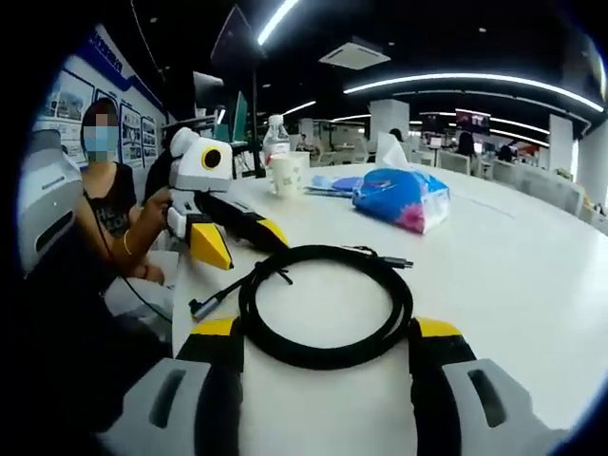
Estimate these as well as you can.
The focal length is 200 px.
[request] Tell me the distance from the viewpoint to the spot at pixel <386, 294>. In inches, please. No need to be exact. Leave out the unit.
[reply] 6
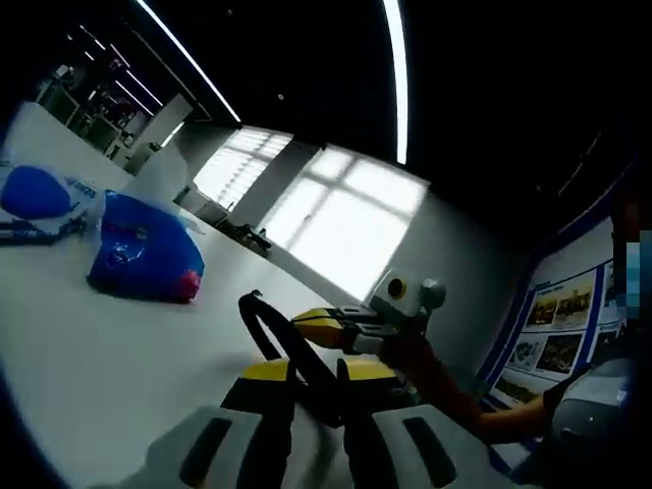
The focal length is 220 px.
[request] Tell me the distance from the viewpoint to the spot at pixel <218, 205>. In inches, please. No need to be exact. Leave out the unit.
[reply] 88
